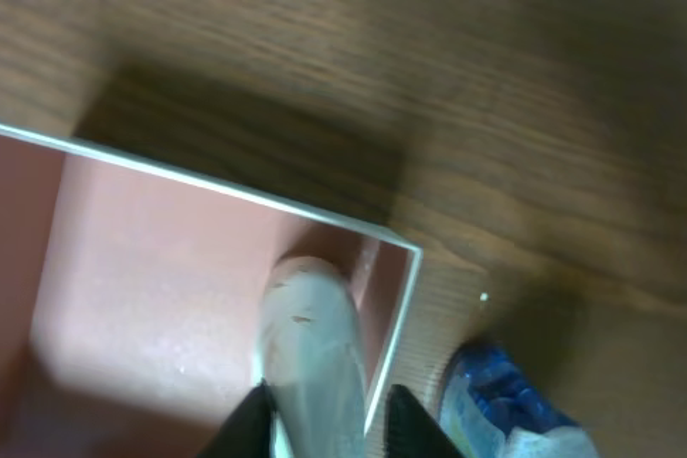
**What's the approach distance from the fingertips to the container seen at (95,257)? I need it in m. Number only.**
0.170

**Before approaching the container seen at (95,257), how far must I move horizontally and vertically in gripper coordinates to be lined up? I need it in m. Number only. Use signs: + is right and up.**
(-0.138, -0.042)

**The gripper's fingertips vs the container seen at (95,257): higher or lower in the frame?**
lower

